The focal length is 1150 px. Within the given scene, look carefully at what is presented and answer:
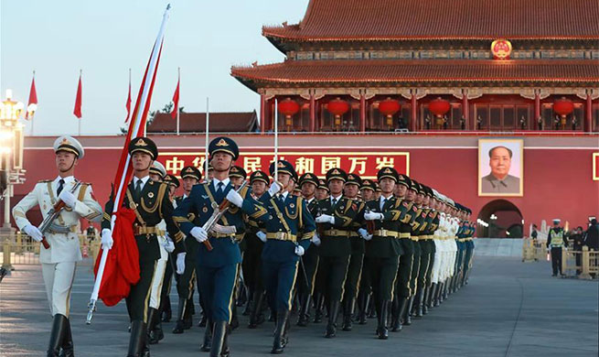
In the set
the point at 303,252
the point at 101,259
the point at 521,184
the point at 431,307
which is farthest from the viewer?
the point at 521,184

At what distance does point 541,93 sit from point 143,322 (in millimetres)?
36287

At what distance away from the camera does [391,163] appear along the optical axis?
4106 cm

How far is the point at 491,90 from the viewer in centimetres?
4312

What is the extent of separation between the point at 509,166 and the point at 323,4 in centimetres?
1135

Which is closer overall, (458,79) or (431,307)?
(431,307)

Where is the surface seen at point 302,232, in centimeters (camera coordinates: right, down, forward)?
(2, 48, 1026)

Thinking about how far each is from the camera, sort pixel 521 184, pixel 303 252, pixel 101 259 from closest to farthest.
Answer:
pixel 101 259
pixel 303 252
pixel 521 184

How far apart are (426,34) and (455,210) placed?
26596 mm

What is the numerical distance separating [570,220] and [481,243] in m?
4.10

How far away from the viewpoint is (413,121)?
43.4 metres

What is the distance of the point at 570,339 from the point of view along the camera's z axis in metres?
11.1

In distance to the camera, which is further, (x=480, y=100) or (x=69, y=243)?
(x=480, y=100)

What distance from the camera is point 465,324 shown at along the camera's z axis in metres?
12.7

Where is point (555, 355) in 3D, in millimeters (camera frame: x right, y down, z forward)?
(2177, 1504, 9789)

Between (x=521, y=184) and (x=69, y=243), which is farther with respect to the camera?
(x=521, y=184)

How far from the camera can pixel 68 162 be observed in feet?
28.5

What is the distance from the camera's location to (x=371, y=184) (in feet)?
42.7

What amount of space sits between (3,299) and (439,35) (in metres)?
31.7

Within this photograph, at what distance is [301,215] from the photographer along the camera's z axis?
10242 millimetres

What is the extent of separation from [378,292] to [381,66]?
3352cm

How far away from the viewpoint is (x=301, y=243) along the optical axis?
397 inches

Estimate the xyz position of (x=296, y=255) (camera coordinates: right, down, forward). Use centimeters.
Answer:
(-2, 67, 1002)
